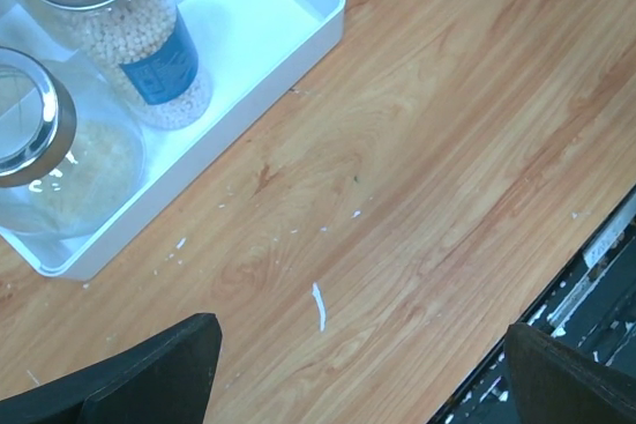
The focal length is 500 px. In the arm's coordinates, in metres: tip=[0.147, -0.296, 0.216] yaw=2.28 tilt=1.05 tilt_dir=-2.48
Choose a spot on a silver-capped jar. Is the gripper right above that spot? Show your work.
Silver-capped jar: pixel (28, 133)
Where the gripper would land: (341, 345)
Offset right in the picture ~ -0.161 m
Offset up in the picture ~ 0.098 m
Picture right, in the arm's axes = (cos(yaw), sin(yaw)) = (cos(2.28), sin(2.28)) = (-0.651, 0.759)
Picture up, in the arm's axes = (-sin(yaw), cos(yaw)) = (-0.759, -0.651)
Move = offset right * picture right + offset up * picture up = -0.161 * (-0.651, 0.759) + 0.098 * (-0.759, -0.651) = (0.030, -0.186) m
Target = tip + move = (0.147, -0.296) + (0.030, -0.186) = (0.177, -0.482) m
Length of the move = sqrt(0.030**2 + (-0.186)**2) = 0.188 m
Lined up (within 0.02 m)? 0.188 >= 0.02, so no
